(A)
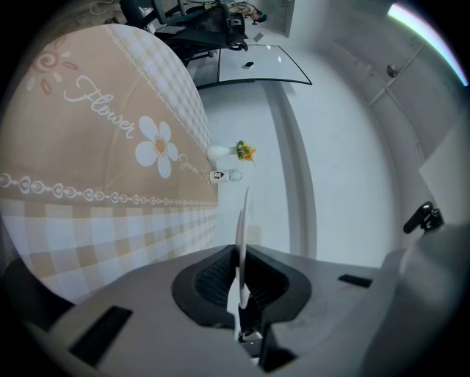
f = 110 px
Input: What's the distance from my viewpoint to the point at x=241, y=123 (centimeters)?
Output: About 101.4 centimeters.
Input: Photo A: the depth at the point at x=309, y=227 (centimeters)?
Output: About 75.5 centimeters.
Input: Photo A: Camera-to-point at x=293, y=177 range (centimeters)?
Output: About 88.5 centimeters.
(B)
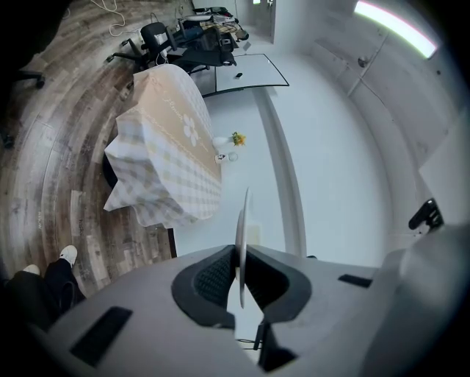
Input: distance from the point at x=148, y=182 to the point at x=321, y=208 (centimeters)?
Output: About 124.0 centimeters.
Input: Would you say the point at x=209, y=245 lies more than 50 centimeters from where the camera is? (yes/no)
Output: Yes.
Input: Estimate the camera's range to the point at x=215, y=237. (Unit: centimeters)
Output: About 107.1 centimeters.
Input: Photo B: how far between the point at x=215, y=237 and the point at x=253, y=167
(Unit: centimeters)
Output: About 83.4 centimeters.
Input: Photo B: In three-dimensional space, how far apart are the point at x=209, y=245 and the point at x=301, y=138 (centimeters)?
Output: About 148.2 centimeters.
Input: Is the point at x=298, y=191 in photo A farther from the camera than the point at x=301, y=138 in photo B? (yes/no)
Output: No.
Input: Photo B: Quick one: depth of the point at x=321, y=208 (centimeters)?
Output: About 87.3 centimeters.
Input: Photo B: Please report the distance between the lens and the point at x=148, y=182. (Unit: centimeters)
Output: About 31.0 centimeters.
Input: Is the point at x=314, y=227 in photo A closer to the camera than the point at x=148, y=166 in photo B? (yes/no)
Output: No.
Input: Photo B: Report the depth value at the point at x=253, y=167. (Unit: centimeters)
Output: About 116.8 centimeters.
